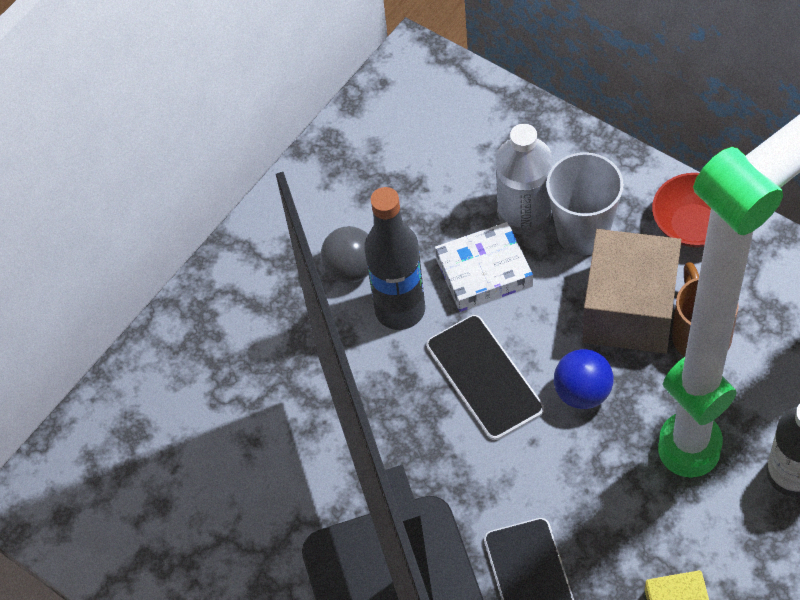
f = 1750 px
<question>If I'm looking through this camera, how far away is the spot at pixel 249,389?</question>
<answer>About 2.01 metres.</answer>
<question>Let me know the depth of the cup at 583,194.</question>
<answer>About 2.07 metres.</answer>
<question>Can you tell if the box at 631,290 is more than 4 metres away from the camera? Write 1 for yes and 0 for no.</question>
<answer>0</answer>
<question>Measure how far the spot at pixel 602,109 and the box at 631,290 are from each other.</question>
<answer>About 0.54 metres.</answer>
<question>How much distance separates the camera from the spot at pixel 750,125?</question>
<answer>About 2.24 metres.</answer>
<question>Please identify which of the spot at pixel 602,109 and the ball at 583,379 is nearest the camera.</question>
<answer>The ball at 583,379.</answer>
